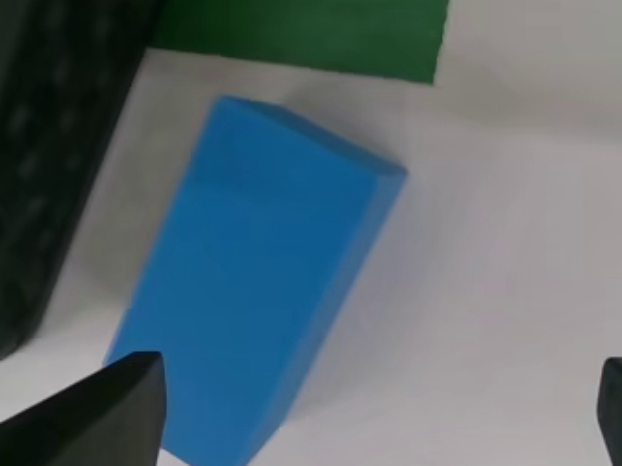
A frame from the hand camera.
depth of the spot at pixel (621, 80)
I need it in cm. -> Roughly 17.6 centimetres from the viewpoint.
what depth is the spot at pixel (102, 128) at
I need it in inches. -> Its depth is about 8.0 inches.
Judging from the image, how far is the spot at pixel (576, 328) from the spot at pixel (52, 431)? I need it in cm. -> I'd say 14.7 centimetres.
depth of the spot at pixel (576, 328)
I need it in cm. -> I'd say 18.6 centimetres.
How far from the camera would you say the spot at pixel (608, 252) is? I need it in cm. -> Depth: 18.2 centimetres.
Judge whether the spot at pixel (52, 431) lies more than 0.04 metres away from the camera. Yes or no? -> Yes.
